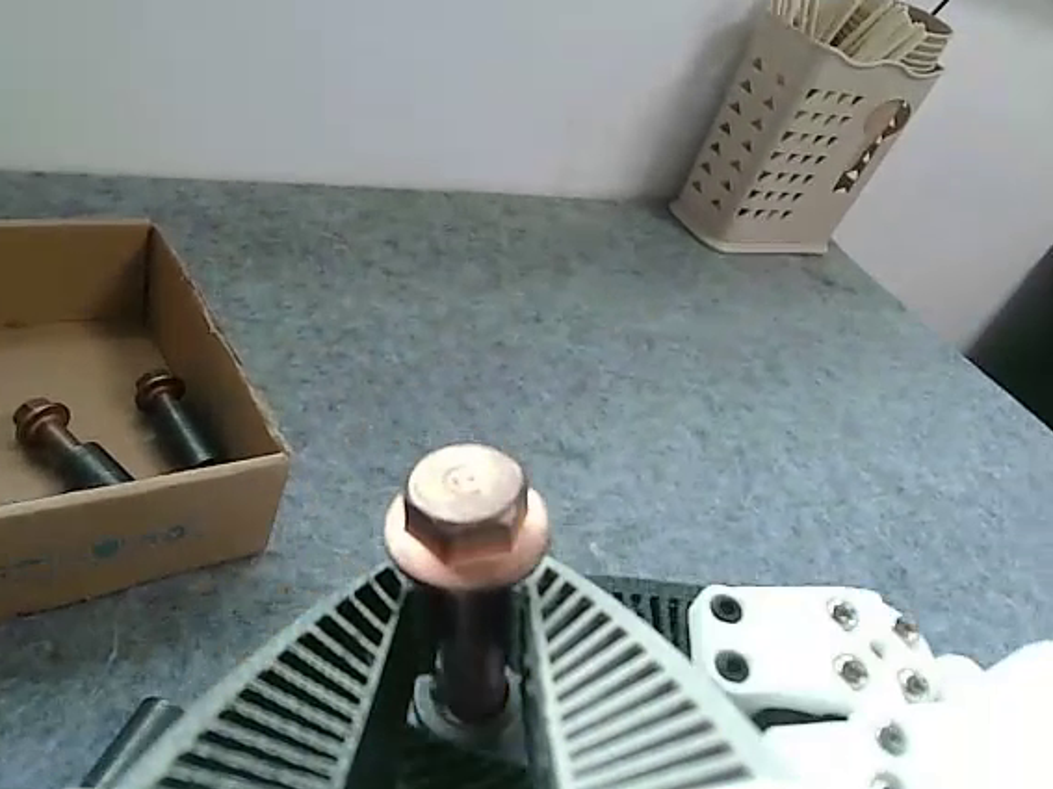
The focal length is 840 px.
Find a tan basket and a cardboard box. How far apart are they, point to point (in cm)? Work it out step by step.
Tan basket: at (810, 119), depth: about 61.2 cm
Cardboard box: at (0, 314), depth: about 35.1 cm
Gap across the image: about 47.7 cm
Depth gap = 61.2 - 35.1 = 26.1 cm
Distance = sqrt(gap across the image^2 + depth gap^2) = sqrt(47.7^2 + 26.1^2) = 54.4 cm
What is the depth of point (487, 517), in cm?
10.6
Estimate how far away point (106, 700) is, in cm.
26.1
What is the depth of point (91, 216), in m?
0.437
